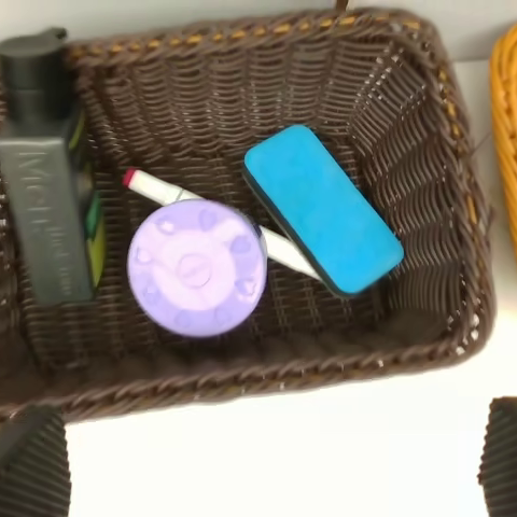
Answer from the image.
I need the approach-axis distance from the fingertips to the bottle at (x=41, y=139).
216 millimeters
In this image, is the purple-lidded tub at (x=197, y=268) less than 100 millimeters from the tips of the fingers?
Nope
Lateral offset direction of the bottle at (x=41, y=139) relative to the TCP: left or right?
Left
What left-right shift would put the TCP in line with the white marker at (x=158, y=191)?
Left: 64 millimeters
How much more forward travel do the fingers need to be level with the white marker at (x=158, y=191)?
301 millimeters
